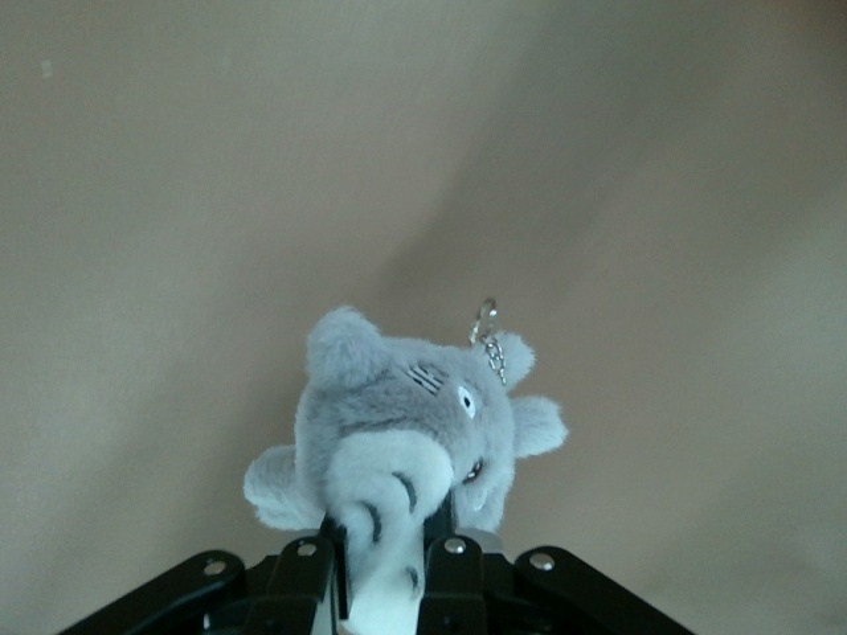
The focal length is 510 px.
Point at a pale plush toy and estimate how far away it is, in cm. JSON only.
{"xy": [406, 422], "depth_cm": 13.7}
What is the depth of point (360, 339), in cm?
14.5
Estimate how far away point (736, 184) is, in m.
0.316
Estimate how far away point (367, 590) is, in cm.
12.8
